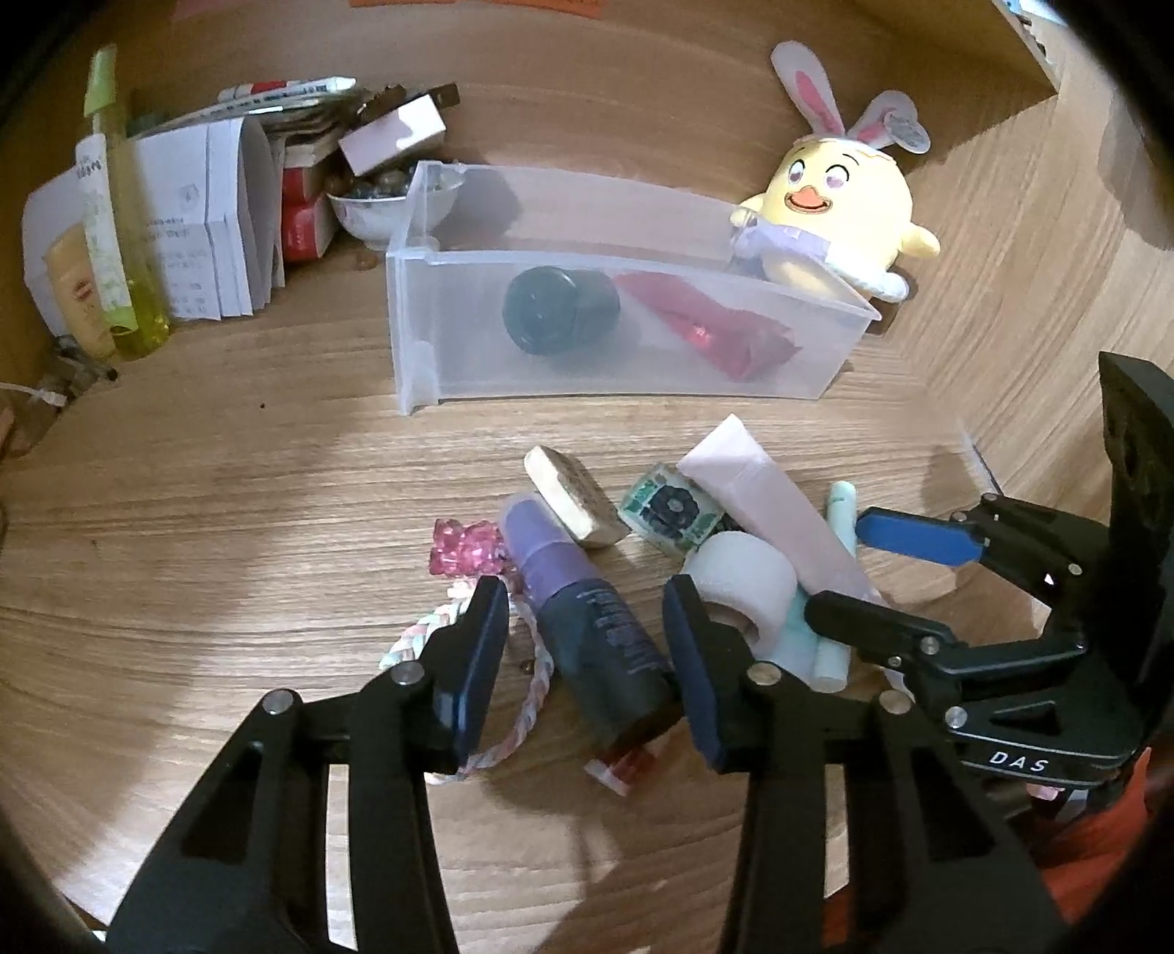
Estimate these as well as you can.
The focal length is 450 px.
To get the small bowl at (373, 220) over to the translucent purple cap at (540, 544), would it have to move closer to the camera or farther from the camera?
closer
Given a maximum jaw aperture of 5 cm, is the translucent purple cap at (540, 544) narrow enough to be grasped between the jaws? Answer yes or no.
yes
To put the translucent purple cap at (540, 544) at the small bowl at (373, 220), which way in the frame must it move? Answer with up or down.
up
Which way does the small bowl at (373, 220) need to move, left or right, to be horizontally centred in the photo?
right
